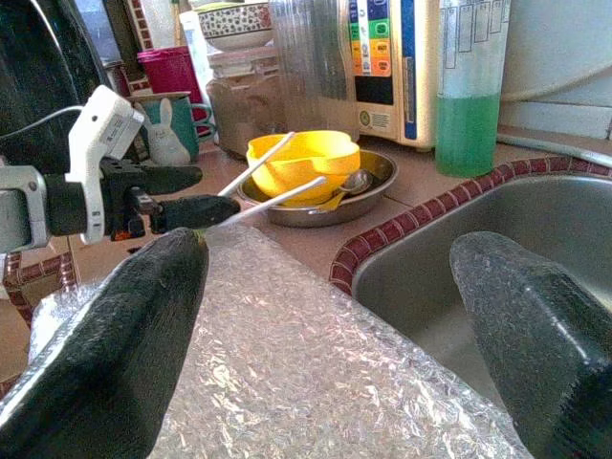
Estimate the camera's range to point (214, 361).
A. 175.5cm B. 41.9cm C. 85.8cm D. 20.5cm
D
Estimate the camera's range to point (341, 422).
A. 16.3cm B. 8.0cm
A
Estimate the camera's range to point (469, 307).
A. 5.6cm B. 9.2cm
B
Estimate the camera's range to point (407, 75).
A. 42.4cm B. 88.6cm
A
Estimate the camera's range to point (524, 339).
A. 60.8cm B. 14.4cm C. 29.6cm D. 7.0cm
D
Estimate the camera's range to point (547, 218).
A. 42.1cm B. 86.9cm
A
